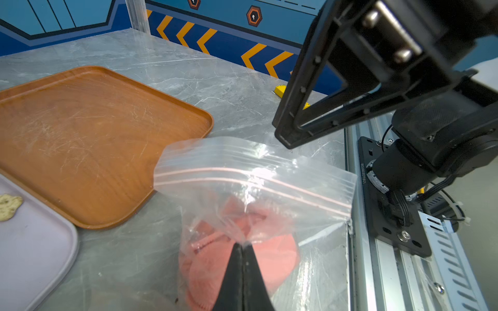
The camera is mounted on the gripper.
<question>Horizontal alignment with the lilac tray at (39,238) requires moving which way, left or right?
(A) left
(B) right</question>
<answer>A</answer>
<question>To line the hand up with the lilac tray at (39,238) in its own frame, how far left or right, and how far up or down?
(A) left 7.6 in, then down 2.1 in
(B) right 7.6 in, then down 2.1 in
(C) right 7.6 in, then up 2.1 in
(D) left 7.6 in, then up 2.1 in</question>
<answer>A</answer>
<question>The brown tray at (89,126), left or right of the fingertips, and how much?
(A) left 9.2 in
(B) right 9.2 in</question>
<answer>A</answer>
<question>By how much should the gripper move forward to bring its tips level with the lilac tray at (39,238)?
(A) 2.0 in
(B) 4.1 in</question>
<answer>A</answer>
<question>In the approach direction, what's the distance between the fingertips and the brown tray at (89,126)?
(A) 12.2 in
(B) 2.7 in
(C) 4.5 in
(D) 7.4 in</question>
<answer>D</answer>
